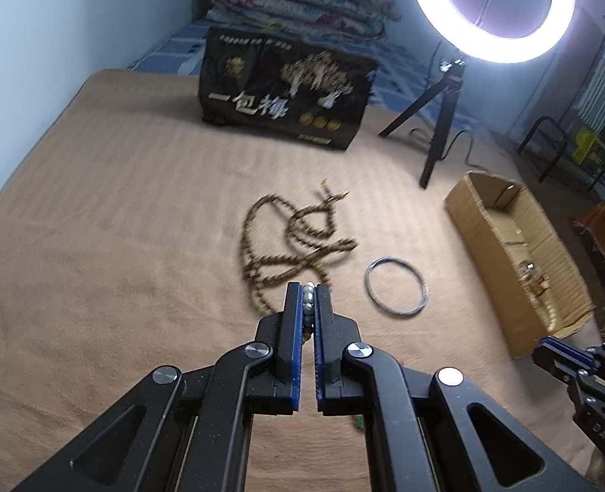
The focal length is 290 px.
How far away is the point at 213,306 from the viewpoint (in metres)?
0.23

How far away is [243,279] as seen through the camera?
10.14 inches

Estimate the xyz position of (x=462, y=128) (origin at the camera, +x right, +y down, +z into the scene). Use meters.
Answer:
(0.427, -0.302, 0.655)

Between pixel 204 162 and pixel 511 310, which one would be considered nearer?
pixel 511 310

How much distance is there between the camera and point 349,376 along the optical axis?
0.235ft

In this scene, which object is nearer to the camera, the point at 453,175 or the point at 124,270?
the point at 124,270

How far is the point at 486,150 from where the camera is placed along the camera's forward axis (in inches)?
23.29

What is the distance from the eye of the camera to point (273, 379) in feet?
0.24

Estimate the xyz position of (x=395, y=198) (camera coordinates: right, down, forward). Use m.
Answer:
(0.125, -0.062, 0.379)

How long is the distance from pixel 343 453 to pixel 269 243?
0.20 metres

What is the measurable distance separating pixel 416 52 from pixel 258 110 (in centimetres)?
151.4

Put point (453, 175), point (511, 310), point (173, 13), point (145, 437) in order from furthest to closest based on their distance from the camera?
point (173, 13), point (453, 175), point (511, 310), point (145, 437)

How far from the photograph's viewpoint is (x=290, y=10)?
0.80 m

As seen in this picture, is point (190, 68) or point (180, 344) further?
point (190, 68)

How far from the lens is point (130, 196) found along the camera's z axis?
275 mm

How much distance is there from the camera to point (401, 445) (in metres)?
0.04

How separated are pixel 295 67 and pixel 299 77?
1.5 cm

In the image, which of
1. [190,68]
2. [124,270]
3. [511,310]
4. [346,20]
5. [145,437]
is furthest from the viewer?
[346,20]

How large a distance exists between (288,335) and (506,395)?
304 mm

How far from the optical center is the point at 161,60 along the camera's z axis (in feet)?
1.75

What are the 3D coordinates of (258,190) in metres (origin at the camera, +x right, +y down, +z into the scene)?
(-0.050, -0.062, 0.327)

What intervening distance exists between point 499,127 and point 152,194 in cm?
233.3

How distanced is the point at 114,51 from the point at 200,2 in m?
0.64
